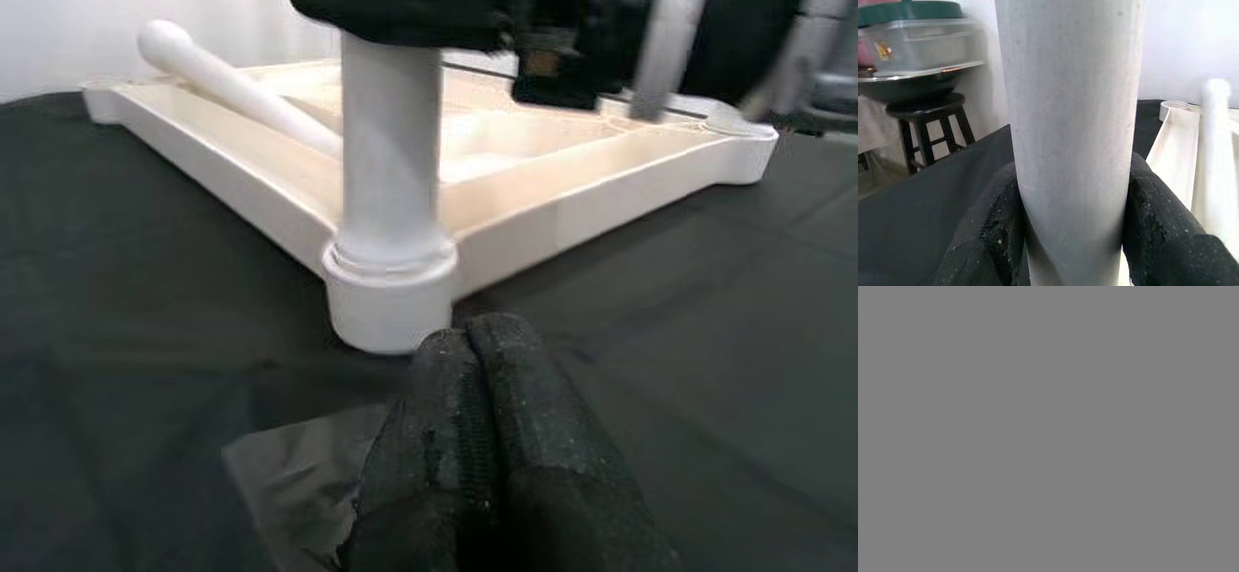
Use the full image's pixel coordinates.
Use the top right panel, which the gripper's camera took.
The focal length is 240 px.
1. Which sits in front relative to the camera, the point at 1049,223 or the point at 956,145?
The point at 1049,223
2. From where the camera sits, does the point at 1022,223 lie nearer than the point at 967,70?
Yes
3. In this picture, how far from the camera is the leg at 1071,118 (millimeters)?
Approx. 54 mm
4. camera to the point at 1021,230 distance pls
I need it in millimeters.
Approx. 73 mm
